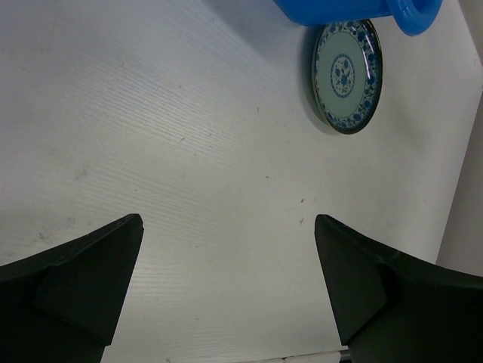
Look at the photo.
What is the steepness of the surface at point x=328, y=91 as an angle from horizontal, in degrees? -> 4
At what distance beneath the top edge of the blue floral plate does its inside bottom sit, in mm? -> 11
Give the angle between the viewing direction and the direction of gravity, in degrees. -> 39
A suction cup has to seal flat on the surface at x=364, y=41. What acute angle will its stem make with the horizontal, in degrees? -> 72
